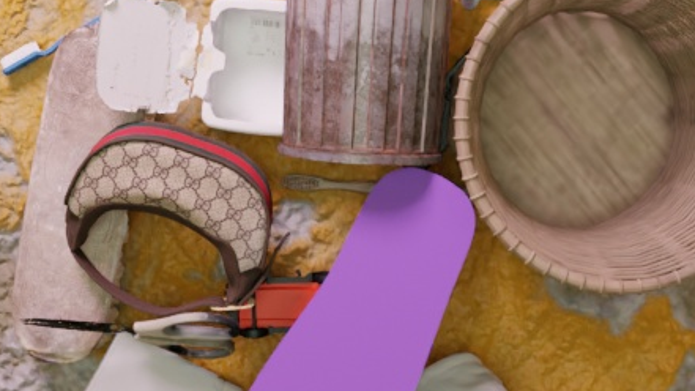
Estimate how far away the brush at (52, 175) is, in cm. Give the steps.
Edges: (97, 26), (47, 360)
Actual size across the view ≈ 26.6 cm
Apparent size = √((97 − 47)² + (360 − 26)²) = 338 px
Focal length ≈ 1450 px
Distance = focal length × actual size / apparent size = 1450 × 26.6 / 338 = 114.1 cm
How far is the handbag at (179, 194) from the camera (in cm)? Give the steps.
Edges: (65, 218), (272, 218)
Actual size across the view ≈ 15.7 cm
Apparent size = 272 − 65 = 207 px
Distance = focal length × actual size / apparent size = 1450 × 15.7 / 207 = 110.0 cm
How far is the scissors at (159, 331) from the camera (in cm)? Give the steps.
Edges: (24, 323), (228, 323)
Actual size across the view ≈ 15.8 cm
Apparent size = 228 − 24 = 204 px
Distance = focal length × actual size / apparent size = 1450 × 15.8 / 204 = 112.3 cm
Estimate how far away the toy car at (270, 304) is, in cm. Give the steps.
Edges: (247, 337), (313, 272)
Actual size across the view ≈ 7.3 cm
Apparent size = √((313 − 247)² + (337 − 272)²) = 93 px
Distance = focal length × actual size / apparent size = 1450 × 7.3 / 93 = 113.8 cm
